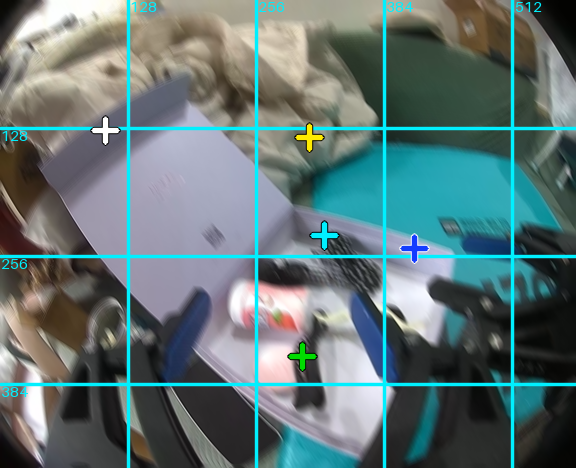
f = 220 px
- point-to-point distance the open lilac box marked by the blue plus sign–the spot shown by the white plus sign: 386 mm
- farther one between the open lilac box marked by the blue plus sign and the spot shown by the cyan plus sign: the spot shown by the cyan plus sign
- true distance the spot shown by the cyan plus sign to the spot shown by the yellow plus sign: 173 mm
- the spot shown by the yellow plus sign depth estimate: 353 mm
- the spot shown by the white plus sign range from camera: 174 mm
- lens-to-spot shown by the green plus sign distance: 190 mm
